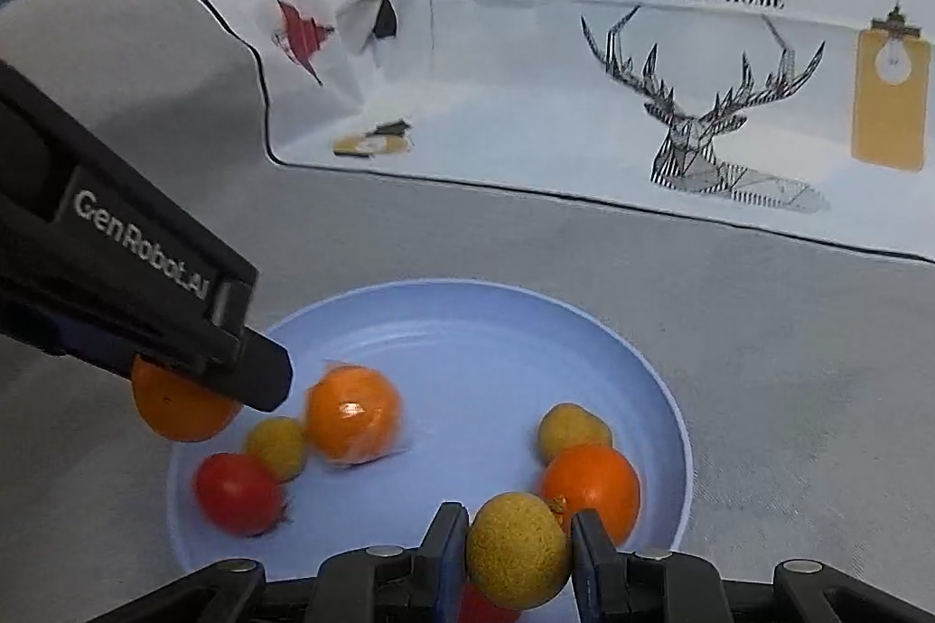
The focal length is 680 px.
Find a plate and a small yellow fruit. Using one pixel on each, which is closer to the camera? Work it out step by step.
Plate: pixel (480, 357), depth ≈ 30.1 cm
Small yellow fruit: pixel (279, 443), depth ≈ 24.2 cm
Compare the depths: 24.2 < 30.1
Closer: small yellow fruit
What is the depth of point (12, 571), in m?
0.210
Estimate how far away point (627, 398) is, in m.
0.273
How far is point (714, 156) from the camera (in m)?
0.459
